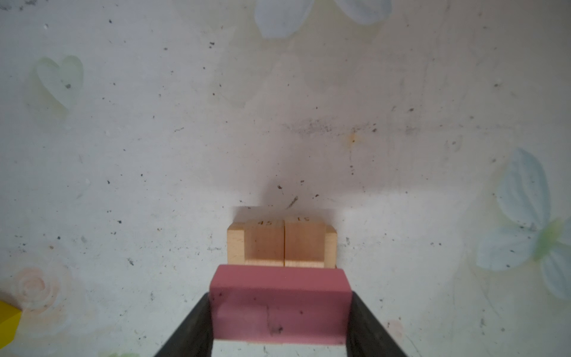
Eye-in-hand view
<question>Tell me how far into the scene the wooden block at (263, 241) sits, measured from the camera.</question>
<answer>roughly 0.122 metres</answer>
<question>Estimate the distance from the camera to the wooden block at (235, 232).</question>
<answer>roughly 0.136 metres</answer>
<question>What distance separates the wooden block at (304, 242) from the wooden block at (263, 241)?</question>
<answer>roughly 0.025 metres</answer>
